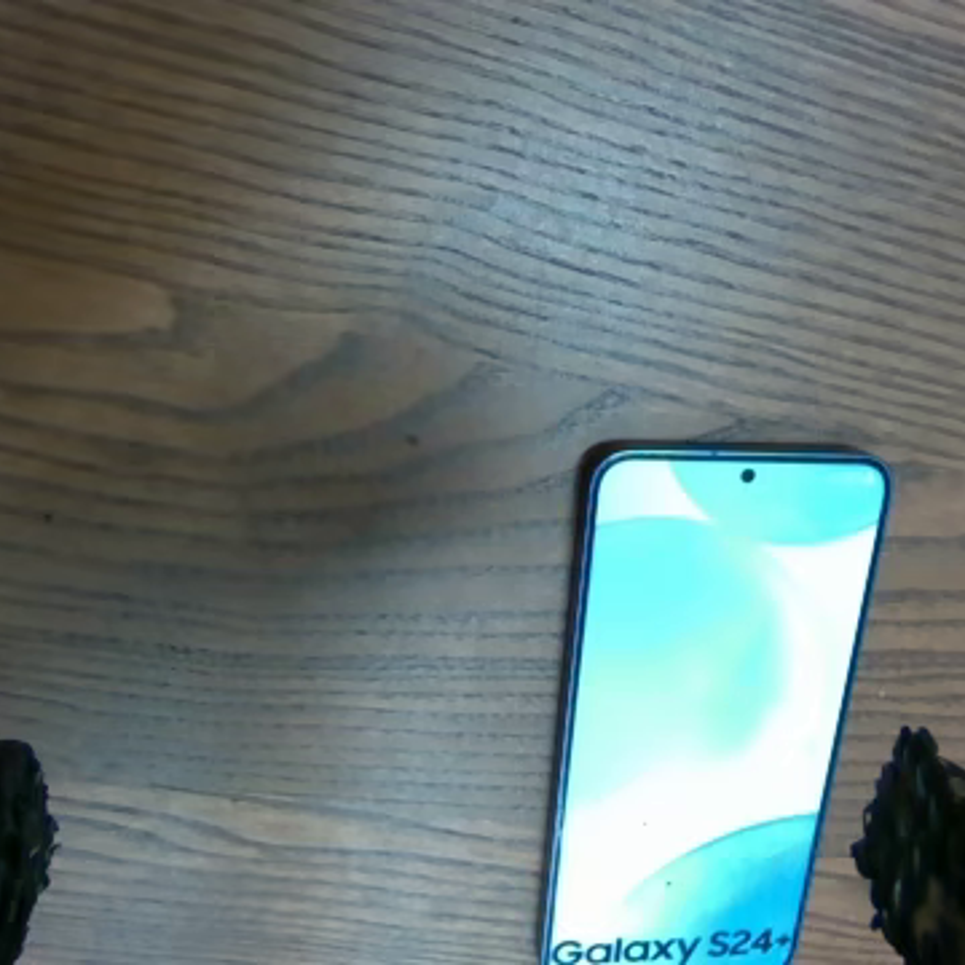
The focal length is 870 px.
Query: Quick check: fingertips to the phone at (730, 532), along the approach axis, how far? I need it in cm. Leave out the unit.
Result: 11.0
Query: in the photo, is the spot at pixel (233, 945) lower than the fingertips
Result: yes
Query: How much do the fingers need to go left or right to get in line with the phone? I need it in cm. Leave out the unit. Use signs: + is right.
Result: 6.1
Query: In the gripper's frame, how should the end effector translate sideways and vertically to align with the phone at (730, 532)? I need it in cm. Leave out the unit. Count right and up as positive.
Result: (6.1, -2.9)
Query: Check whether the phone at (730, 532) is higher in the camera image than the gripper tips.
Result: yes
